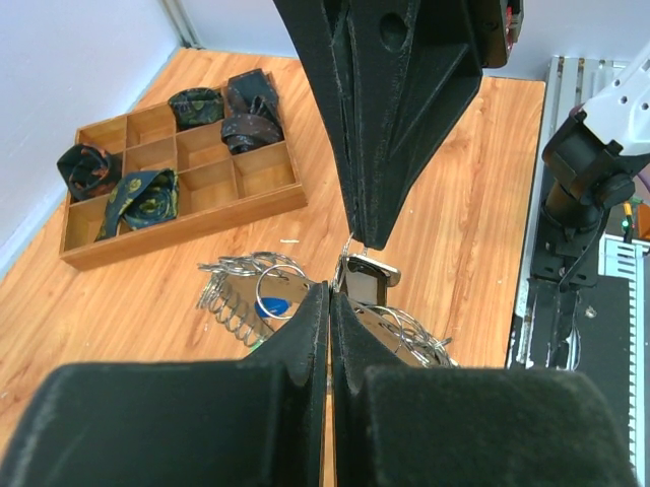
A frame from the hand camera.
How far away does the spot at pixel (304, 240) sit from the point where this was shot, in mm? Maybe 546 mm.
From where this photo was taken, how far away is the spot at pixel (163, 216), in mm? The spot at pixel (163, 216) sits about 547 mm away.
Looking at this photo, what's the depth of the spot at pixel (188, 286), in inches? It's about 21.1 in away.
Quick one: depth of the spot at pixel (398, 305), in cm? Around 47.9 cm.
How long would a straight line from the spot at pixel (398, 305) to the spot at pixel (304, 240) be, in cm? Roughly 15.7 cm in a straight line.
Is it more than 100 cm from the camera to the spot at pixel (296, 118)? No.
